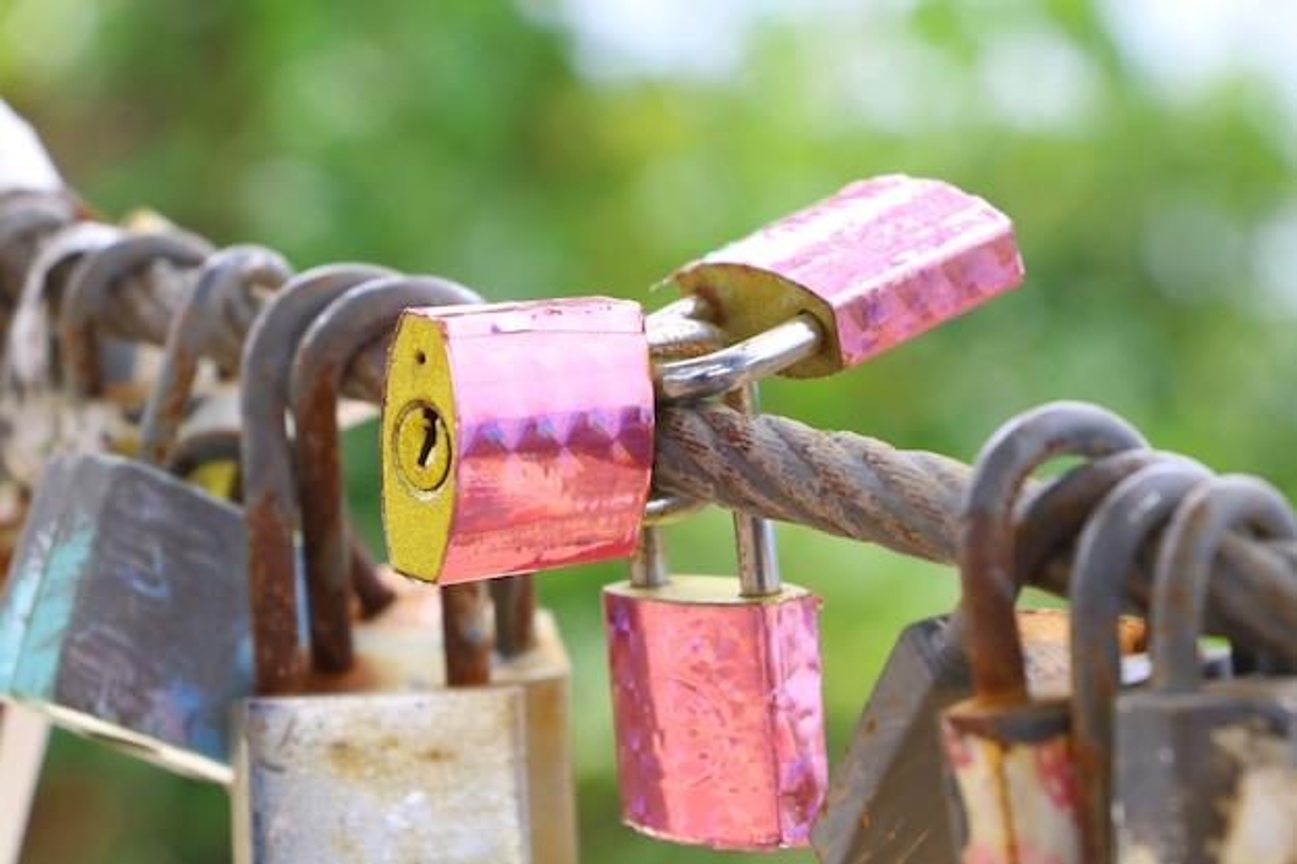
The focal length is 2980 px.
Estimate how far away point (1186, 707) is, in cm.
20.9
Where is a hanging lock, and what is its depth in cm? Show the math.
Location: (715, 693)
Edges: (703, 328), (728, 846)
Size in pixels = sqrt((728 - 703)^2 + (846 - 328)^2) = 519 px
Physical size ≈ 5.1 cm
Depth = focal length * physical size / size in pixels = 2980 * 5.1 / 519 = 29.3 cm
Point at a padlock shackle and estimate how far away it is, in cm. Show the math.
Location: (276, 467)
Edges: (260, 695), (297, 276)
Size in pixels = sqrt((297 - 260)^2 + (695 - 276)^2) = 421 px
Physical size ≈ 4.5 cm
Depth = focal length * physical size / size in pixels = 2980 * 4.5 / 421 = 31.9 cm
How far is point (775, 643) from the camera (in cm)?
28.8
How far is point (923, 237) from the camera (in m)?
0.279
